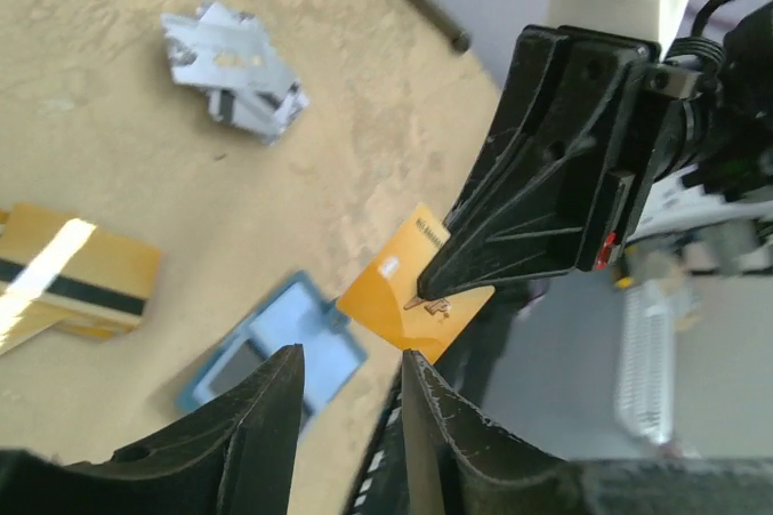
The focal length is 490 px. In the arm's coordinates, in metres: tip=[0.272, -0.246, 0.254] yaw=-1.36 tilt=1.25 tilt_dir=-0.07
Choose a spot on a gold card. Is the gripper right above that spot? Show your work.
Gold card: at (418, 324)
Going straight down, the gripper lands at: (131, 399)
Gap right in the picture ≈ 0.072 m
Gap up in the picture ≈ 0.027 m
Picture right, in the arm's axes = (cos(yaw), sin(yaw)) = (cos(-1.36), sin(-1.36)) = (0.209, -0.978)
Picture up, in the arm's axes = (-sin(yaw), cos(yaw)) = (0.978, 0.209)
Move = gap right × picture right + gap up × picture up = 0.072 × (0.209, -0.978) + 0.027 × (0.978, 0.209) = (0.041, -0.065) m
Target = tip + move = (0.272, -0.246) + (0.041, -0.065) = (0.313, -0.311) m
Distance to move = √(0.041² + (-0.065)²) = 0.077 m
Lined up (within 0.02 m)? 0.077 ≥ 0.02, so no
